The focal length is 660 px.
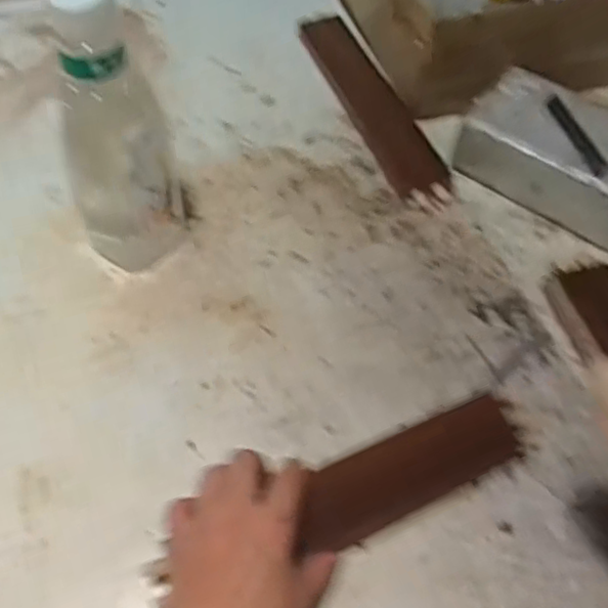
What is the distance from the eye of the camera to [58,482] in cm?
46.5

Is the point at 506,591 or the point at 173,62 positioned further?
the point at 173,62

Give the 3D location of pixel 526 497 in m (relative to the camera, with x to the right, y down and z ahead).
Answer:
(0.154, 0.136, 0.489)

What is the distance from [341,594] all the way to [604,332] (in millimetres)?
283

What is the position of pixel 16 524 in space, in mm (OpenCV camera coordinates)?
(-200, 154, 448)

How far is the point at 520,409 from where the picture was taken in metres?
0.519

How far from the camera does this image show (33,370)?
509 mm

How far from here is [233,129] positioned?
67.0 centimetres

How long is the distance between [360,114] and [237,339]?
27.3 cm

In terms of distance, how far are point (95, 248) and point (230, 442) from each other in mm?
212

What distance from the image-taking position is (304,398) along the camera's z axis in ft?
1.686

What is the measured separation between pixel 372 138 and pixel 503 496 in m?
0.349

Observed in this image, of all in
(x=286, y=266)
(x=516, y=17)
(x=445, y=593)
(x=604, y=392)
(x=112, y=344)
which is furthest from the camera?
(x=516, y=17)

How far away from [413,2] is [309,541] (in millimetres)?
470

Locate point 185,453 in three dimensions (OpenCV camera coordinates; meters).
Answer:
(-0.087, 0.109, 0.478)

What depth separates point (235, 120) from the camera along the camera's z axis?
2.226ft

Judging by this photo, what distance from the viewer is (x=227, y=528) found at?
1.250ft

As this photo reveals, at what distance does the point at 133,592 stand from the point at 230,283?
25.4cm

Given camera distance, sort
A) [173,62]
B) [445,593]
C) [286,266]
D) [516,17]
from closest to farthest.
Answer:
1. [445,593]
2. [286,266]
3. [516,17]
4. [173,62]

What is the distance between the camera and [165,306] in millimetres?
543

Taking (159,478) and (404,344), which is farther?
(404,344)

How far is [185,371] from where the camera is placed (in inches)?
20.23

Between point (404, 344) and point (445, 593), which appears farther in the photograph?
point (404, 344)
